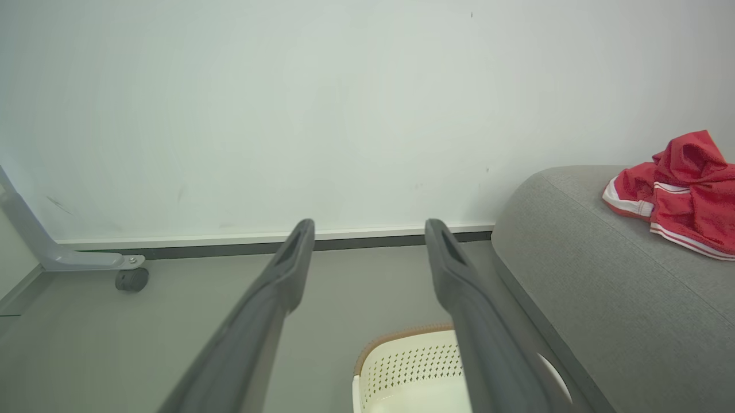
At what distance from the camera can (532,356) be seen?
0.069 m

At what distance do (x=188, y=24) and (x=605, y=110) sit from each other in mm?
981

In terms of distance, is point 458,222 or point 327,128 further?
point 458,222

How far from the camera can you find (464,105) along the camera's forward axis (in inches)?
25.18

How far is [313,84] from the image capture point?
555 millimetres

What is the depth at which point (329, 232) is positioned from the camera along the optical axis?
76.6cm

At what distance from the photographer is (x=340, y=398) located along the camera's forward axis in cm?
51.1

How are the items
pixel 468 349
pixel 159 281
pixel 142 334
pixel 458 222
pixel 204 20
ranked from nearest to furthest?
pixel 468 349 → pixel 204 20 → pixel 142 334 → pixel 159 281 → pixel 458 222

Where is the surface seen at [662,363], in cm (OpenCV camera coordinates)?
(41.5, 20.5, 36.9)

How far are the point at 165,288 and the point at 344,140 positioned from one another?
54.8cm

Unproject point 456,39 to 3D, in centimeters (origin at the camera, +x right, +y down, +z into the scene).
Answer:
(17.6, -36.7, 55.8)

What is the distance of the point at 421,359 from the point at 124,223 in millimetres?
734

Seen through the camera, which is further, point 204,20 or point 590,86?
point 590,86

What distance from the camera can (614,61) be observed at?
644mm

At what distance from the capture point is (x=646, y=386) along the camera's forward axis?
386 millimetres

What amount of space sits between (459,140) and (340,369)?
587mm

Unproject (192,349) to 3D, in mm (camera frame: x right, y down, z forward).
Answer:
(-358, 262, 543)

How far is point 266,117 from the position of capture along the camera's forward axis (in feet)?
1.877

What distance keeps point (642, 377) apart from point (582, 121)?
2.047 feet

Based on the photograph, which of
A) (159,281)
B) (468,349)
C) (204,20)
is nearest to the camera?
(468,349)

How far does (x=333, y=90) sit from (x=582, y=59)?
0.585m

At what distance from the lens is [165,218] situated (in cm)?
65.0

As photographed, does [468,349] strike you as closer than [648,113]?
Yes
